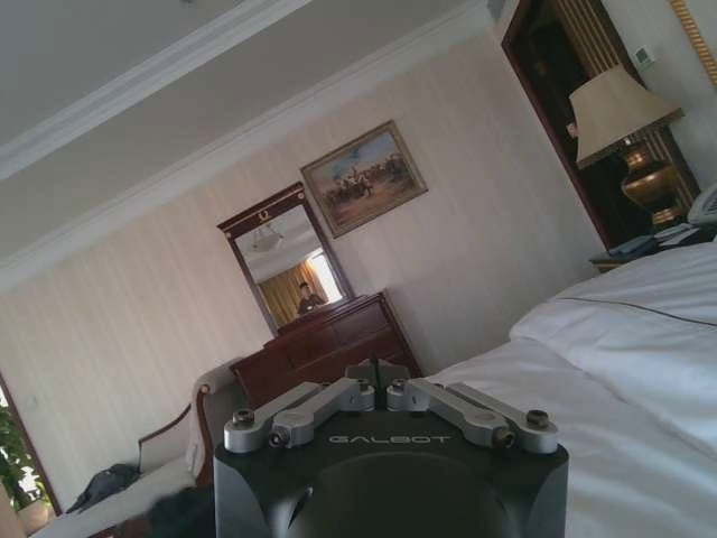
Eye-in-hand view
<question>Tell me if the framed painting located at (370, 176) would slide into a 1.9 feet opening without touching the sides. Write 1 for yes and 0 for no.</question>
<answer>0</answer>
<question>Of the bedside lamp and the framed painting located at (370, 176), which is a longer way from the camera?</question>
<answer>The framed painting.</answer>
